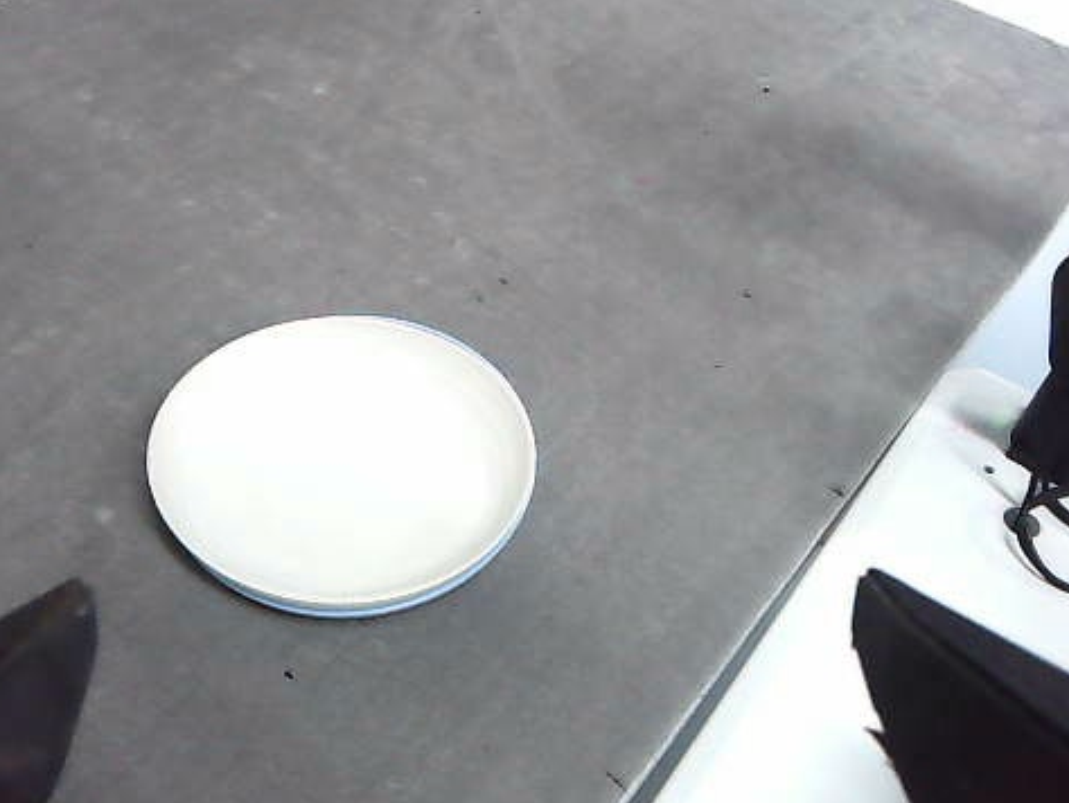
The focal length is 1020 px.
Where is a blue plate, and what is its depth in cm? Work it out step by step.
Location: (332, 605)
Opposite edges: (147, 468), (537, 468)
Size in pixels = 537 - 147 = 390 px
Physical size ≈ 21.0 cm
Distance = focal length * physical size / size in pixels = 1020 * 21.0 / 390 = 54.9 cm
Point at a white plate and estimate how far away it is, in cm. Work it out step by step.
Location: (343, 459)
Opposite edges: (147, 468), (535, 468)
Size in pixels = 535 - 147 = 388 px
Physical size ≈ 20.9 cm
Distance = focal length * physical size / size in pixels = 1020 * 20.9 / 388 = 54.9 cm
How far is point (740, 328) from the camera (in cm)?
67.1
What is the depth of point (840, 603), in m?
0.54
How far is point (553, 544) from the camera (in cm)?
54.8
